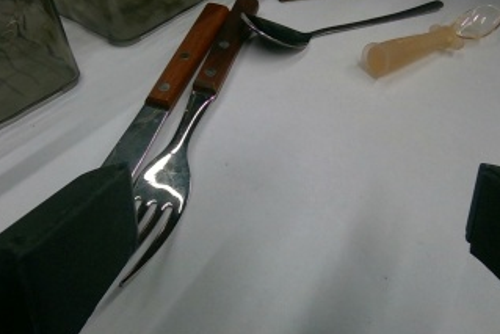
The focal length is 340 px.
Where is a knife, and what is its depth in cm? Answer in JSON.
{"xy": [130, 148], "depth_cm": 15.2}
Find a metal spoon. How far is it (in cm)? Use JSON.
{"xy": [292, 38], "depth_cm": 21.5}
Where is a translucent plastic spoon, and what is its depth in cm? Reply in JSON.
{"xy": [387, 55], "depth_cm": 20.1}
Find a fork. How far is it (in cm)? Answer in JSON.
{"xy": [162, 188], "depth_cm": 14.3}
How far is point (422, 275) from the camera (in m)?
0.135
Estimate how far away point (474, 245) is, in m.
0.085
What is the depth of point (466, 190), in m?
0.165
